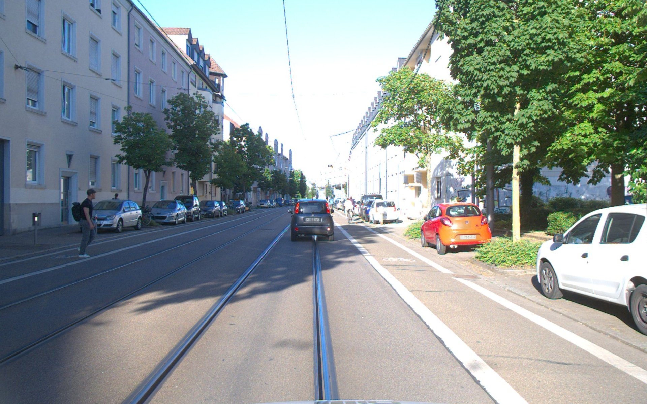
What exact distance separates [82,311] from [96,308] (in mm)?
187

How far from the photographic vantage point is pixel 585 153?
49.4 feet

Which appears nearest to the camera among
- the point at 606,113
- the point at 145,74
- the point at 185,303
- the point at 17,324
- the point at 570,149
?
the point at 17,324

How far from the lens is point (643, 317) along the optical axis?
6.80 meters

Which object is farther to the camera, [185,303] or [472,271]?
[472,271]

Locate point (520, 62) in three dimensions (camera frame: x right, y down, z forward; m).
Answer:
(4.39, -2.96, 12.45)

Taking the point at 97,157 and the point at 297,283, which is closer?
the point at 297,283

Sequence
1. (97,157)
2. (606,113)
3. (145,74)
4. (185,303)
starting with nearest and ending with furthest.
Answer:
(185,303) < (606,113) < (97,157) < (145,74)

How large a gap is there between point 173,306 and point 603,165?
1568cm

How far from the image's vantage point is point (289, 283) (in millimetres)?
9704

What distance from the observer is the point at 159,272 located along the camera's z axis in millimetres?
11117

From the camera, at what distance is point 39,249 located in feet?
54.9

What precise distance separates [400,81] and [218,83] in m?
52.0

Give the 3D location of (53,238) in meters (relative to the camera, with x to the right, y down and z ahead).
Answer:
(-10.15, 1.40, 20.06)

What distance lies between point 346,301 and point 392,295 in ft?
3.24

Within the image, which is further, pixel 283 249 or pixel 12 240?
pixel 12 240

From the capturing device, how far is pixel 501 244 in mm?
13428

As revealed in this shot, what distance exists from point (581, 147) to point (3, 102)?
2091 cm

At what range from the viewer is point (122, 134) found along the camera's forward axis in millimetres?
30058

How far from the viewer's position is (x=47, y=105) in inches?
987

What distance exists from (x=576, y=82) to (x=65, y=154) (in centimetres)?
2308

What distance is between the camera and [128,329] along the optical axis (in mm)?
6308

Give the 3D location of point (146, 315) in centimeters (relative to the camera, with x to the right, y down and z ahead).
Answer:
(-234, 143, 697)
